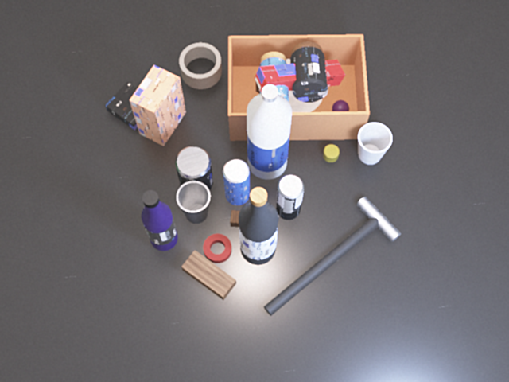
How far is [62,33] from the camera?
1.821 m

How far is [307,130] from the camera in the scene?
1.666m

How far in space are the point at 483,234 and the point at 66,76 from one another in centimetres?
101.7

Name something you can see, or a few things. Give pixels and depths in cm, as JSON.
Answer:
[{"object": "jar", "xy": [308, 72], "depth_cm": 160.5}, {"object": "block", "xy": [209, 274], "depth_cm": 156.0}]

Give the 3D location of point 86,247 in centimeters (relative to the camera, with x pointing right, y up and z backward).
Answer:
(-36.1, -12.0, -161.3)

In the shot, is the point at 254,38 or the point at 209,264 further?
the point at 254,38

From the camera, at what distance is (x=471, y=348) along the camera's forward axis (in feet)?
5.019

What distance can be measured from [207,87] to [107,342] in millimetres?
625

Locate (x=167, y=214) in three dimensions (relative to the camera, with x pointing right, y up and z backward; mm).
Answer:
(-171, -46, -1478)

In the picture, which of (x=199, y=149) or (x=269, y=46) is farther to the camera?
(x=269, y=46)

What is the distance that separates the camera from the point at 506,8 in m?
1.848

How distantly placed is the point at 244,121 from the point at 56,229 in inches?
18.45

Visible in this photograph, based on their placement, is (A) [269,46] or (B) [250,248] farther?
(A) [269,46]

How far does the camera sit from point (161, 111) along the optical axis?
1591 mm

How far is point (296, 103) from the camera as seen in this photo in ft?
5.536

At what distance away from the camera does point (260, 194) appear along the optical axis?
1.334 meters

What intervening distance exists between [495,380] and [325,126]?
24.82 inches

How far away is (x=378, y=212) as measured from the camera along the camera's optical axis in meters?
1.618
